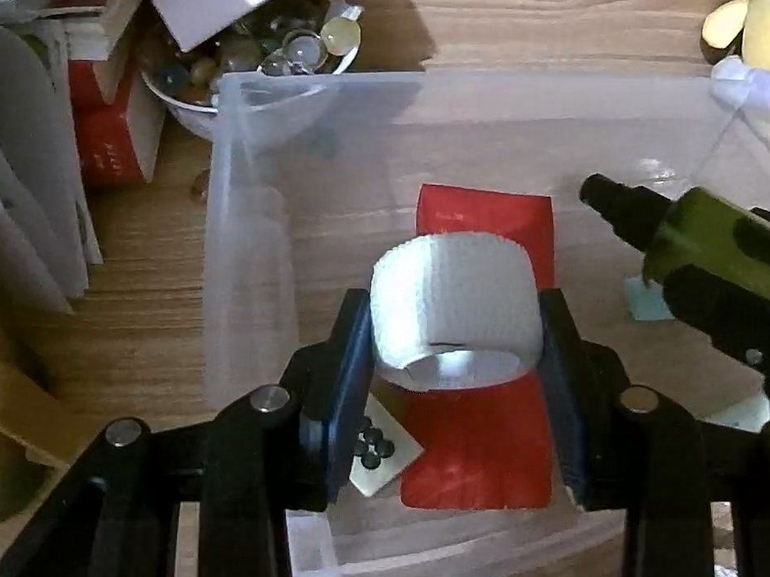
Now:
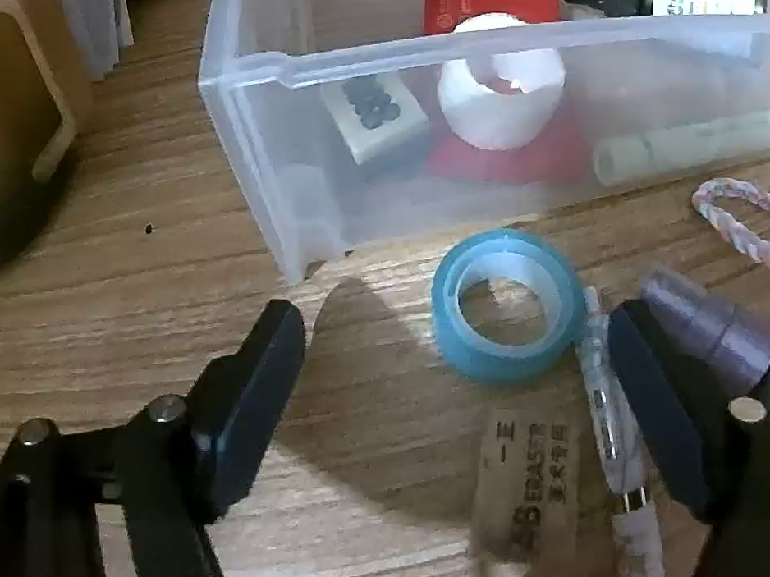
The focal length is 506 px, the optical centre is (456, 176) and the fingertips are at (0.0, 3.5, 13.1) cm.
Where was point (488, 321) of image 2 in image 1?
out of view
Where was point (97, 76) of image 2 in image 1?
[65, 309]
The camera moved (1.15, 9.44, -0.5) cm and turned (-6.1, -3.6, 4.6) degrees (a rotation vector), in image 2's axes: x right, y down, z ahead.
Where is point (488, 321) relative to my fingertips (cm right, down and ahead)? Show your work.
In image 1: out of view, so can't triangulate
Estimated depth ≈ 13.7 cm
Right of the camera = (x - centre x) * depth / focal length = (488 - 456) * 13.7 / 506 = 0.9 cm
Down from the camera = (y - centre y) * depth / focal length = (321 - 176) * 13.7 / 506 = 3.9 cm
From the fingertips = (right, down, depth) - fingertips = (0.9, 3.9, 13.7) - (0.0, 3.5, 13.1) = (0.9, 0.4, 0.6) cm
Would the fingertips close on that exact spot? yes
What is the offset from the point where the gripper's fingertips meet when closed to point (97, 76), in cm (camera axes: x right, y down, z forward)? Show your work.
In image 1: (65, 309)
Lens distortion: too large to triangulate
Estimated depth ≈ 17.8 cm
Right of the camera ≈ -15.8 cm
Down from the camera ≈ -4.4 cm
From the fingertips = (right, down, depth) - fingertips = (-15.8, -4.4, 17.8) - (0.0, 3.5, 13.1) = (-15.8, -7.9, 4.7) cm
Would the fingertips close on that exact spot? no
